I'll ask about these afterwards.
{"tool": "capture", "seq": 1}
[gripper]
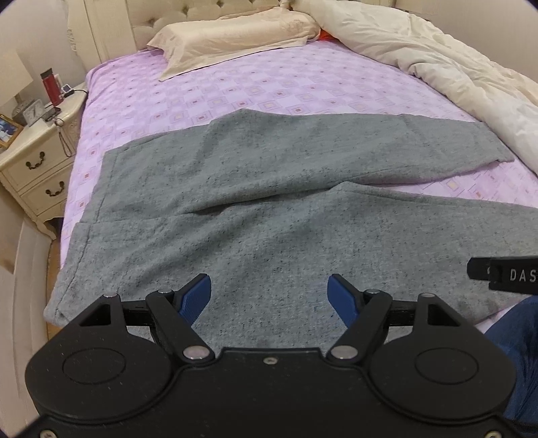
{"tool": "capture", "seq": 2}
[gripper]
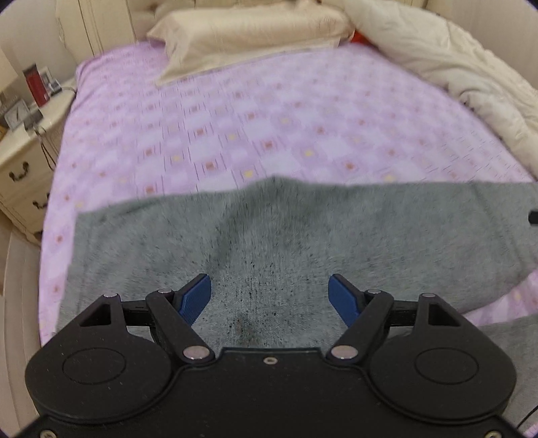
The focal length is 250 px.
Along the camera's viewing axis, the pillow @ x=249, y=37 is 22in out.
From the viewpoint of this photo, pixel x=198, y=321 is 8in away.
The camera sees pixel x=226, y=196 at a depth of 10in.
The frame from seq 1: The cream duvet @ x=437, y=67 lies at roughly 21in from the camera.
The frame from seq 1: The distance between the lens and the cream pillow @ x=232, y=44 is 28in.
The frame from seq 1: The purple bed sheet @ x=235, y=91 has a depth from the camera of 20in.
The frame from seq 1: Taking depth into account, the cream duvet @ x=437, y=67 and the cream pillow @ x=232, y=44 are 27in apart.
